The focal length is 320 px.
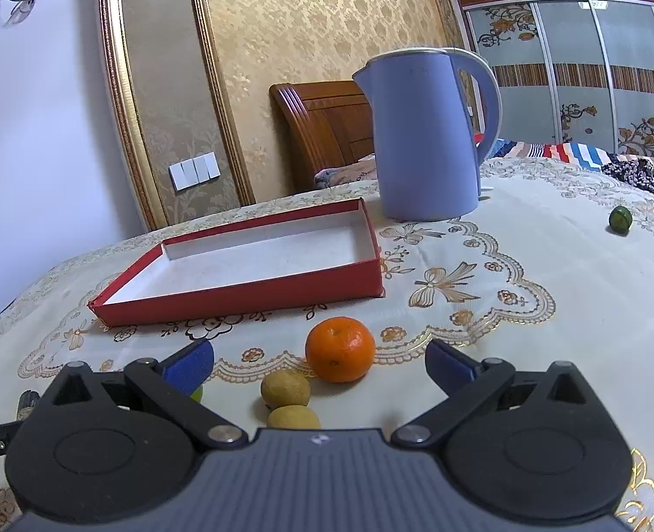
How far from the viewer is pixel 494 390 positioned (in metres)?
0.070

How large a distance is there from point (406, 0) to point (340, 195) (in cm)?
225.8

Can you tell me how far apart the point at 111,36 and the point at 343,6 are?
1293 mm

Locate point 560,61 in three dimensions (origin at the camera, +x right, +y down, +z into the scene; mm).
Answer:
(2416, -2075, 2122)

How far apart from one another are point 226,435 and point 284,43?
1564 millimetres

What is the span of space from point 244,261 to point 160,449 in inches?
14.57

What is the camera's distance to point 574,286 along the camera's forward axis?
217mm

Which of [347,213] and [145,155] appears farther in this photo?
[145,155]

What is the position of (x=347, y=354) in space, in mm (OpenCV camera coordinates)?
(12, 53, 187)

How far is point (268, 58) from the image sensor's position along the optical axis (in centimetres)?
117.2

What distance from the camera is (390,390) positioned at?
0.183m

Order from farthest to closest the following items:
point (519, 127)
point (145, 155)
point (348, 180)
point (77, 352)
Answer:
point (519, 127)
point (348, 180)
point (145, 155)
point (77, 352)

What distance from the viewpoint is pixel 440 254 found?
1.060ft

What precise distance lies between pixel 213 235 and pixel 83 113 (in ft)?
2.815

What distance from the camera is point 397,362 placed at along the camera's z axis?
8.01 inches

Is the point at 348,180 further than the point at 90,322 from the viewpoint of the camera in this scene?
Yes

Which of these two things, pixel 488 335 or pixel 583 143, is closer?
pixel 488 335

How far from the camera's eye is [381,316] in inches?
10.01

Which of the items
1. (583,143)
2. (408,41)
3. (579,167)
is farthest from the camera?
(583,143)

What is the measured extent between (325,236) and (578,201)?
39.5 cm

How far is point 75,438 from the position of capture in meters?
0.043

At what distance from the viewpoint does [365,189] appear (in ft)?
2.064

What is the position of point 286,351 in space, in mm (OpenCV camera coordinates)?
(-31, 64, 237)
